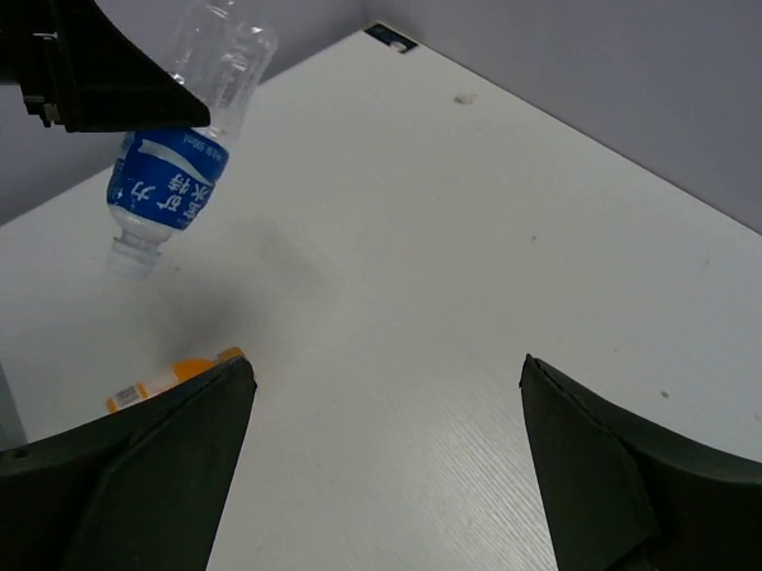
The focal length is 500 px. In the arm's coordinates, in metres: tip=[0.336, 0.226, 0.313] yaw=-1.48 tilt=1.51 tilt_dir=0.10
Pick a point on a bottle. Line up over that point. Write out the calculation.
Bottle: pixel (168, 171)
Spot straight below the gripper: (439, 553)
Error right in the image ~ -0.166 m
Error up in the image ~ 0.198 m
Image right, in the arm's axes = (cos(yaw), sin(yaw)) = (cos(-1.48), sin(-1.48)) = (0.091, -0.996)
Image up, in the arm's axes = (-sin(yaw), cos(yaw)) = (0.996, 0.091)
Move = error right * image right + error up * image up = -0.166 * (0.091, -0.996) + 0.198 * (0.996, 0.091) = (0.182, 0.183) m
Target = tip + move = (0.336, 0.226) + (0.182, 0.183) = (0.518, 0.409) m
Length of the move = sqrt(0.182**2 + 0.183**2) = 0.258 m
Lined up before moving (within 0.02 m)? 0.258 >= 0.02, so no
